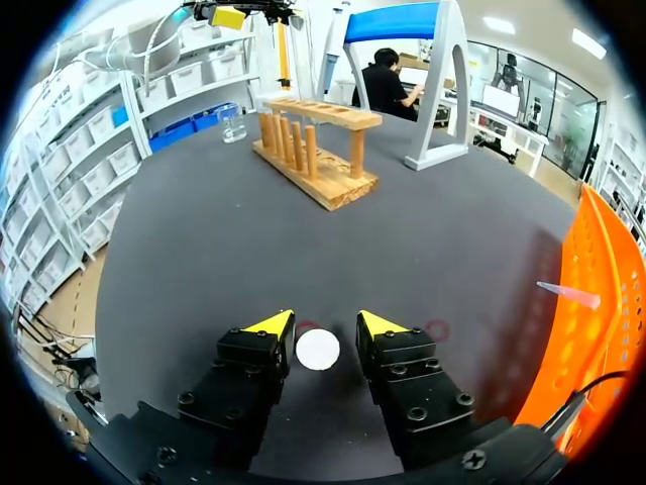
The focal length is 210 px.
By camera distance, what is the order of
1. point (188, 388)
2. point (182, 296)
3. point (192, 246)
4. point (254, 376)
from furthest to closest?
point (192, 246), point (182, 296), point (188, 388), point (254, 376)

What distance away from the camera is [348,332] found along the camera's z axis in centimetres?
12.4

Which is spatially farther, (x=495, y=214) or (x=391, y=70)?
(x=391, y=70)

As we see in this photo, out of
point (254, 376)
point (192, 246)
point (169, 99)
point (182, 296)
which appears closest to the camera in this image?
point (254, 376)

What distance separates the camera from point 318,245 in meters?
0.179

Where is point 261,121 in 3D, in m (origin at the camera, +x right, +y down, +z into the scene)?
(-0.099, -0.173, 0.279)

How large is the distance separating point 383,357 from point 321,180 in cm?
19.4

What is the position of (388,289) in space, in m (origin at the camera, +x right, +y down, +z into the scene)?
(0.043, 0.038, 0.144)

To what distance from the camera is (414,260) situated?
0.160 meters

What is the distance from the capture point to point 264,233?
0.631ft

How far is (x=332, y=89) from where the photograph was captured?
7.685 feet

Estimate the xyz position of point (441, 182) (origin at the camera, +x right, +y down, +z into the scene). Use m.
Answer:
(0.148, -0.070, 0.242)

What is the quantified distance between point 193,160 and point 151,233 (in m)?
0.239

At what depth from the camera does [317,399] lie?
0.094 m

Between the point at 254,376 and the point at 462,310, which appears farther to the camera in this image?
the point at 462,310

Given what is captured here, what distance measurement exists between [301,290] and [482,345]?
0.138 meters

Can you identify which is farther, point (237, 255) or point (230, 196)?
point (230, 196)

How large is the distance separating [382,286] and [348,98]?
295.8cm

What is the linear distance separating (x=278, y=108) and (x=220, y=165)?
5.58 inches

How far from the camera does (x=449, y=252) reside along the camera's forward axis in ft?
0.534

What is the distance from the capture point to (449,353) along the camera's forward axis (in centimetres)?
10.4

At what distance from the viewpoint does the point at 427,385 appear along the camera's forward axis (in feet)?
0.170

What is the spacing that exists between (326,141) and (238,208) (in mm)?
212
